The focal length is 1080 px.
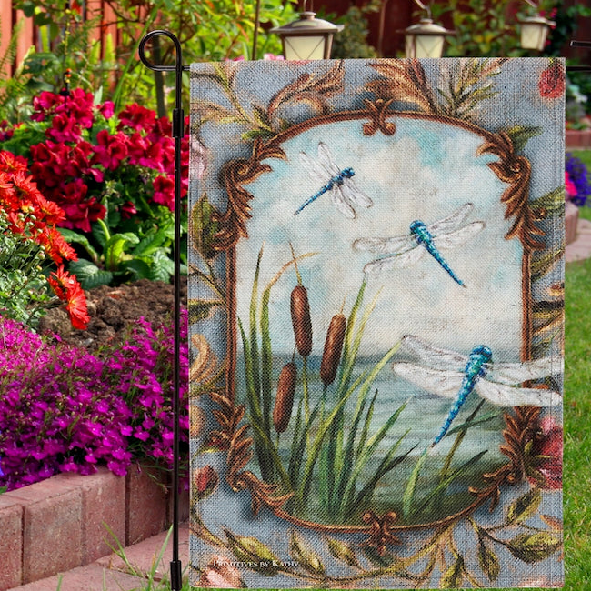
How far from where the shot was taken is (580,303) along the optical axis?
4.92 m

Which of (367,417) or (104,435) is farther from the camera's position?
(104,435)

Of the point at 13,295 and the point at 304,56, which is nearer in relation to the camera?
the point at 13,295

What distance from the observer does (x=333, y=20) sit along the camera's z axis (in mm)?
10265

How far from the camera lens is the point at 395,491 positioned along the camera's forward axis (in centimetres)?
191

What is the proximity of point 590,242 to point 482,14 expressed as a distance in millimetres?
4871

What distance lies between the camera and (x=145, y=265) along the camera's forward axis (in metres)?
3.99

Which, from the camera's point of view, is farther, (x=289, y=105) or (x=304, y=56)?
(x=304, y=56)

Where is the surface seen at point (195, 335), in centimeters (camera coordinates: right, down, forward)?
(-17, 7, 189)

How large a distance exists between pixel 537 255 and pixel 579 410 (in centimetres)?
164

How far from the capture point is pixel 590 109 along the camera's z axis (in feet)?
39.7

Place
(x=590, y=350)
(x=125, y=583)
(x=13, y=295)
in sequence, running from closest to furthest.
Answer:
(x=125, y=583)
(x=13, y=295)
(x=590, y=350)

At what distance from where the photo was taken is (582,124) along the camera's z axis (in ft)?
36.1

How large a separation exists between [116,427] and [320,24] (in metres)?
2.46

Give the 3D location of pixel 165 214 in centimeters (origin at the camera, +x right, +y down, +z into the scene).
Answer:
(-50, -31, 411)

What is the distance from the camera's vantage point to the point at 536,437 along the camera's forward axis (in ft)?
6.35

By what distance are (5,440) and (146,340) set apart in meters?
0.50

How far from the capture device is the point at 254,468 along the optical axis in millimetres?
1907

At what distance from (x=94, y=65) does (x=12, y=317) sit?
7.86ft

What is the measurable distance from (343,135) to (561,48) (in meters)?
9.70

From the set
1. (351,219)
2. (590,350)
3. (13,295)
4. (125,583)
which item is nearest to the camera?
(351,219)

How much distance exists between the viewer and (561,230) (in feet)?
6.27

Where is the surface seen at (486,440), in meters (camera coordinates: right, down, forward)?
(0.34, 0.26, 1.93)
